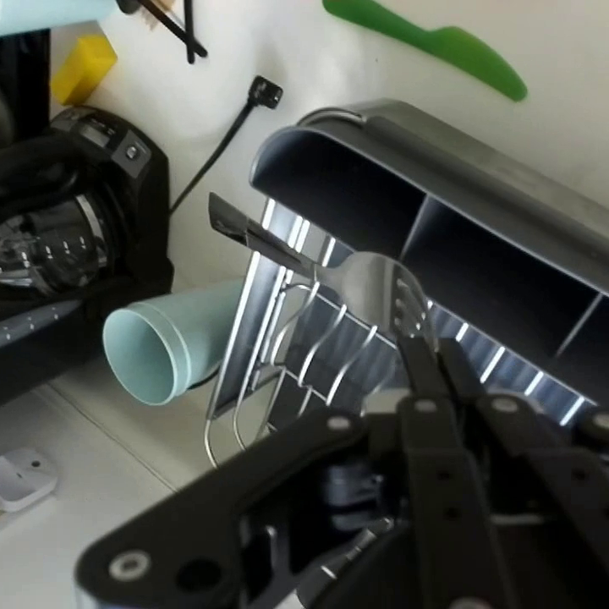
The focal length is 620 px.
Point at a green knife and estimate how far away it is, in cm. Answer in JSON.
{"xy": [441, 42], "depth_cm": 43.5}
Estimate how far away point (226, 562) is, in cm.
8.7
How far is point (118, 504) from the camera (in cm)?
65.1
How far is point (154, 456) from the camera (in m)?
0.689
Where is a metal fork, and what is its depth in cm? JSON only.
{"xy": [369, 284], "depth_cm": 19.1}
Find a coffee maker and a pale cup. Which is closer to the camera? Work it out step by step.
Coffee maker: pixel (26, 245), depth ≈ 57.7 cm
Pale cup: pixel (170, 343), depth ≈ 49.5 cm
Compare the depths: 49.5 < 57.7
Closer to the camera: pale cup
